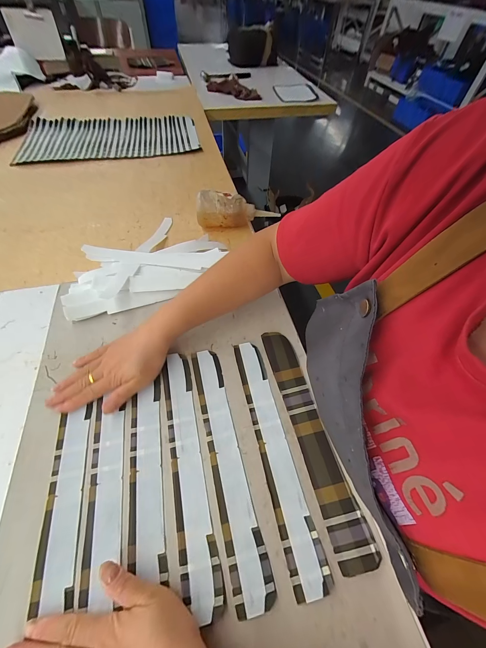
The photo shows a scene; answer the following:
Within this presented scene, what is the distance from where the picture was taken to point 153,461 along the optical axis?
0.948 ft

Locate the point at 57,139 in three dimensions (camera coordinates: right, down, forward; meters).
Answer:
(-0.534, -0.531, 0.737)

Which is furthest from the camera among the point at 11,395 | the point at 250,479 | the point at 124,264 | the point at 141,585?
the point at 124,264

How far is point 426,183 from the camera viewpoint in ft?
0.578

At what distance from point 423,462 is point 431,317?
0.306 feet

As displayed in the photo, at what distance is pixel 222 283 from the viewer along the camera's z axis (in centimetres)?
34.2

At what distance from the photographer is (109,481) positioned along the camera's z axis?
0.277 meters

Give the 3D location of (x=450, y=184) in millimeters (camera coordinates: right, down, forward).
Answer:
(135, -91, 167)

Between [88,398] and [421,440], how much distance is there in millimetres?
345

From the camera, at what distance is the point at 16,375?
34.2 centimetres

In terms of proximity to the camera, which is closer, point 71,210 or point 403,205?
point 403,205

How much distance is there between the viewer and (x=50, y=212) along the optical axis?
1.770ft

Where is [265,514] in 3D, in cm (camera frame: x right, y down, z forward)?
(2.3, 19.6, 26.3)

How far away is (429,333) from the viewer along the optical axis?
0.172 metres

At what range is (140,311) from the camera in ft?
1.342

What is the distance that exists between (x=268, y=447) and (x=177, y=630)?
0.521 ft

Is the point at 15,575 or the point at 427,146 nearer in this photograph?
the point at 427,146

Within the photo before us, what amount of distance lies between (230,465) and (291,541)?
8.9 centimetres

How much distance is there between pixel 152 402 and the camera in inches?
12.84

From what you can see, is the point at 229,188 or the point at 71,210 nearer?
the point at 71,210

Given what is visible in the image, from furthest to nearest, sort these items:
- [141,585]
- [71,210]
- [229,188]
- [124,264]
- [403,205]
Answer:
[229,188]
[71,210]
[124,264]
[141,585]
[403,205]

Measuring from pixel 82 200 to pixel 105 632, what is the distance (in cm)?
68.9

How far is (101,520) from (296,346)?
0.295m
